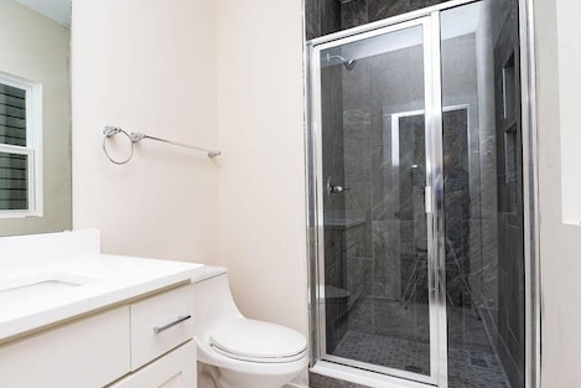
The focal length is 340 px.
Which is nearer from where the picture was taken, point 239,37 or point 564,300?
point 564,300

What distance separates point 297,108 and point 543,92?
104 cm

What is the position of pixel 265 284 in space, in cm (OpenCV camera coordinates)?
(-15, 52, 196)

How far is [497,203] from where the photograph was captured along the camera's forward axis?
1.81 metres

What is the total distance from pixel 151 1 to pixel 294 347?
171 centimetres

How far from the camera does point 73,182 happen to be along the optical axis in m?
1.21

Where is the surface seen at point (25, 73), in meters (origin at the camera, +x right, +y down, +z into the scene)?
(-0.92, -0.42, 1.10)

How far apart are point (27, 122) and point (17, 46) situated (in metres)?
0.25

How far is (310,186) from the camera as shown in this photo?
1904 millimetres

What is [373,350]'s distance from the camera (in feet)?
6.54

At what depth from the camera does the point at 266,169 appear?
6.44ft

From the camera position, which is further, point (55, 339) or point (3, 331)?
point (55, 339)

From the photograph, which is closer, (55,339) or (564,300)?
(55,339)

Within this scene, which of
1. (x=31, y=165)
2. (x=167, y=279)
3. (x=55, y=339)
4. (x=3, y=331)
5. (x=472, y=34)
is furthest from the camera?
(x=472, y=34)

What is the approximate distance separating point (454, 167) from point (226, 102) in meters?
1.31

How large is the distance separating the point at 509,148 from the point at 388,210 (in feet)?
2.13

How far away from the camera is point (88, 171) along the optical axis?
1264mm

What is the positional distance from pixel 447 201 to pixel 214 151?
1.28 metres

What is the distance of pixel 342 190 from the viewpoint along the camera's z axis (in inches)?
83.0

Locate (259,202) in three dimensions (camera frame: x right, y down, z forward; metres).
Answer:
(-0.19, 0.05, 1.98)

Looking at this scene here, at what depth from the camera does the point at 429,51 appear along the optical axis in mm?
1785

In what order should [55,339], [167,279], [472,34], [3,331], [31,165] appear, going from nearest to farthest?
[3,331] < [55,339] < [167,279] < [31,165] < [472,34]

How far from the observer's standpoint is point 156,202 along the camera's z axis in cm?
160
